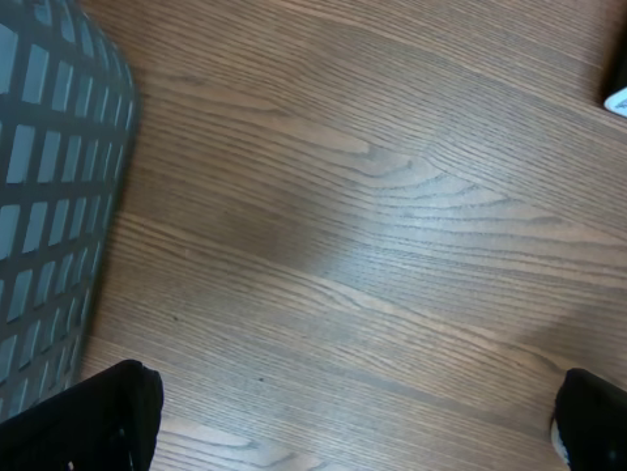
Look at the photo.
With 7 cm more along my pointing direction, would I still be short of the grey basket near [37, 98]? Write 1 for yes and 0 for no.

1

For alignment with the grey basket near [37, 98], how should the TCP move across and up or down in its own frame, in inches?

left by 5.6, up by 1.8

